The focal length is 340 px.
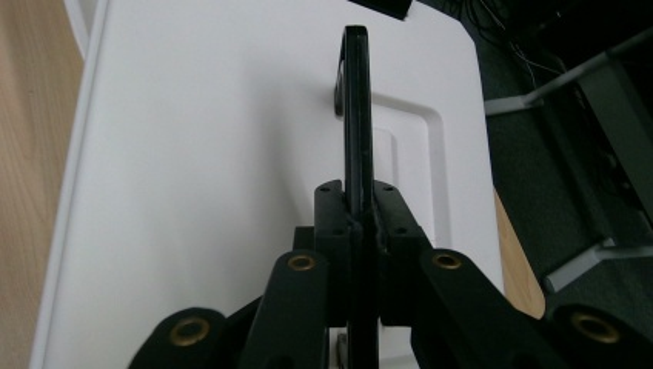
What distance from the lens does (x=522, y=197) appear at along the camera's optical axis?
1.409 meters

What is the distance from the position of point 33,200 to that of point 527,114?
70.84 inches

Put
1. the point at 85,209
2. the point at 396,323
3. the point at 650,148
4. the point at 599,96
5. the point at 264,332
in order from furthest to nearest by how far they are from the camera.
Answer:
the point at 599,96 > the point at 650,148 > the point at 85,209 > the point at 396,323 > the point at 264,332

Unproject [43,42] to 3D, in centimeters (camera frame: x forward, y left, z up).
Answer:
(29.4, 24.9, 12.6)

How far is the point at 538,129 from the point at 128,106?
180.6 centimetres

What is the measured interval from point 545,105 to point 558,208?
1.743 feet

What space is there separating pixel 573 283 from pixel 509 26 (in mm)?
1238

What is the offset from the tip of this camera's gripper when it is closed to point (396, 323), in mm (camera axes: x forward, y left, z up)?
(-35, -8, -26)

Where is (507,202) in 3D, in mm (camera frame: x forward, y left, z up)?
(1366, -744, -74)

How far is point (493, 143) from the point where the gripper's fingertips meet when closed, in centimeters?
150.0

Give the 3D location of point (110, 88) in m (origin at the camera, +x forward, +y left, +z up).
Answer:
(0.156, 0.101, 0.045)

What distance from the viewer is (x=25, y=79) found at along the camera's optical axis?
0.281m

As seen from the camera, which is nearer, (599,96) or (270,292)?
(270,292)

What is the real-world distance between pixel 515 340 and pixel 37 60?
0.389m

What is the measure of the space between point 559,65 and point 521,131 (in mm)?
547

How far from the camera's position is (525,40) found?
1.706m

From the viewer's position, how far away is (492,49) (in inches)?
62.54

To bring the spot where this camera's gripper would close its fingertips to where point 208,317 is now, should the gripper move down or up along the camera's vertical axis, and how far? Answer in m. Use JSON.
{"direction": "down", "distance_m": 0.017}

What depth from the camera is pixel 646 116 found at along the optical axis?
118.5 centimetres

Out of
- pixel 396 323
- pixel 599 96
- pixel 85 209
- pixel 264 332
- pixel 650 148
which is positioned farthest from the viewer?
pixel 599 96

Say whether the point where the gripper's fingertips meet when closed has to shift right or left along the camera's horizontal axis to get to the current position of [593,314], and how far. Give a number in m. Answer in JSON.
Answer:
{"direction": "right", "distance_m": 0.038}

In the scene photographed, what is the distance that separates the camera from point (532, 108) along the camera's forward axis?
159.8 cm

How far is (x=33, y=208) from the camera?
26.1cm

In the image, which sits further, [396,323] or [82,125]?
[82,125]

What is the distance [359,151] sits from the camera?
0.092 metres

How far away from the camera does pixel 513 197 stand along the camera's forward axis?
138.7 centimetres

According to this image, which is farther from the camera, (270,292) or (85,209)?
(85,209)
